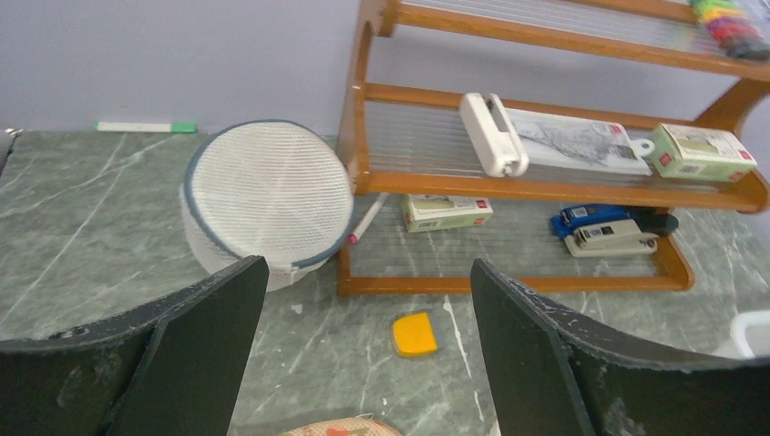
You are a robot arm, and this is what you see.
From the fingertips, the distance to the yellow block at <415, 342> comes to 29.7 centimetres.
